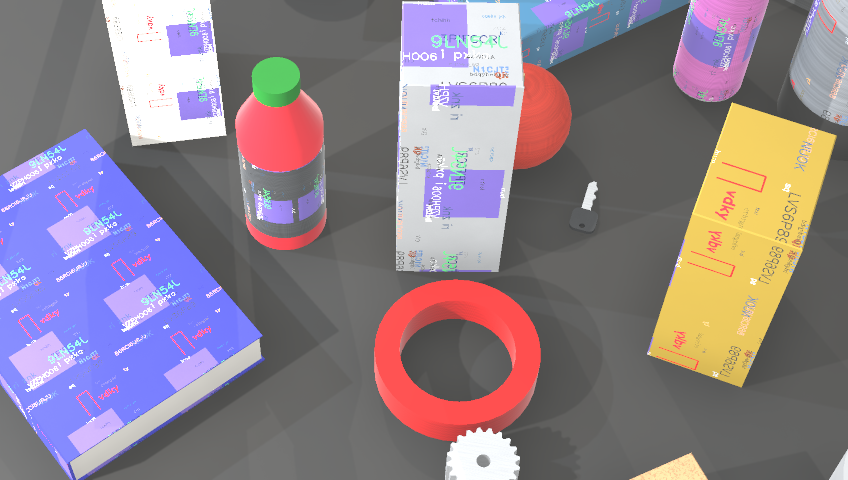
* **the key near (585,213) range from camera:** 106 cm
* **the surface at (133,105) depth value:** 105 cm
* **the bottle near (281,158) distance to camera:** 95 cm
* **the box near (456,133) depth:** 90 cm
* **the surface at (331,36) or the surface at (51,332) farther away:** the surface at (331,36)
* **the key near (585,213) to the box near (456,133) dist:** 19 cm
